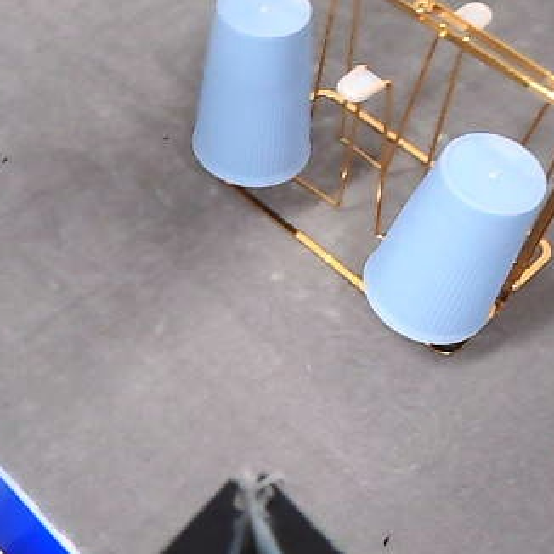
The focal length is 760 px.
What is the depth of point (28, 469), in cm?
45.6
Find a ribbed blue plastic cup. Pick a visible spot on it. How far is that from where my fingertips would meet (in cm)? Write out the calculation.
Where the fingertips would meet: pixel (257, 496), depth ≈ 13.4 cm
Ribbed blue plastic cup: pixel (250, 138), depth ≈ 47.8 cm
Forward = object depth - fingertip depth = 47.8 - 13.4 = 34.4 cm
Right of the fingertips ≈ -0.5 cm
Down from the fingertips ≈ -15.8 cm
Total distance = √(forward² + right² + down²) = √(34.4² + (-0.5)² + (-15.8)²) = 37.9 cm
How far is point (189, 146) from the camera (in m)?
0.586
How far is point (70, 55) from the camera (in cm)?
62.6
